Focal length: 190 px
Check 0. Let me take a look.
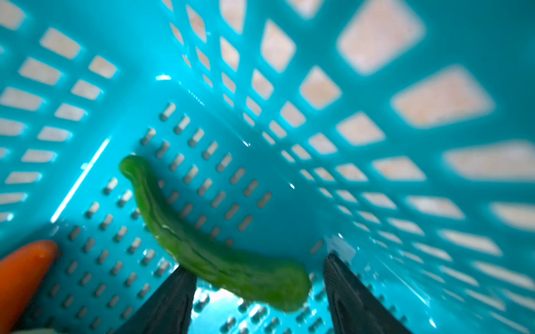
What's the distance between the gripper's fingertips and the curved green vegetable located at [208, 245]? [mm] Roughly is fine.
26 mm
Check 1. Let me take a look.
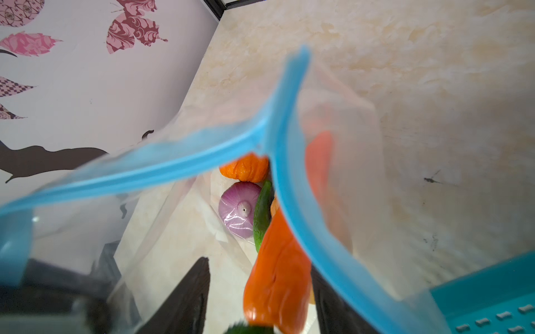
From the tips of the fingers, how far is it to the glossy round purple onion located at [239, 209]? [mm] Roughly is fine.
145 mm
